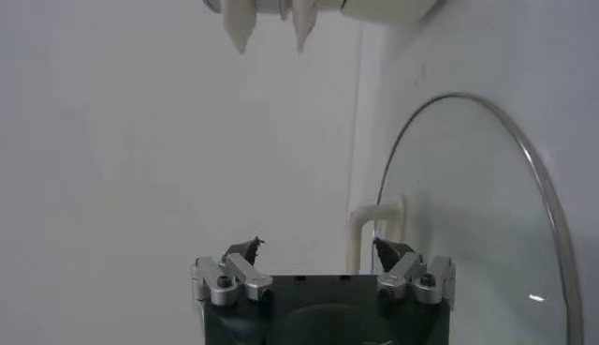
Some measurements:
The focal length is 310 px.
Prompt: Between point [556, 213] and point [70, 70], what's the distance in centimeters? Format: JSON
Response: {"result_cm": 70.2}

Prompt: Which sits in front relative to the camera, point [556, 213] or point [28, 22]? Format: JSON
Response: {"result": "point [556, 213]"}

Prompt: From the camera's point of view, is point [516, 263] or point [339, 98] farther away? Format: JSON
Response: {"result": "point [339, 98]"}

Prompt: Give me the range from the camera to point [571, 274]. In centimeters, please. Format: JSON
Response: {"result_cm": 14.0}

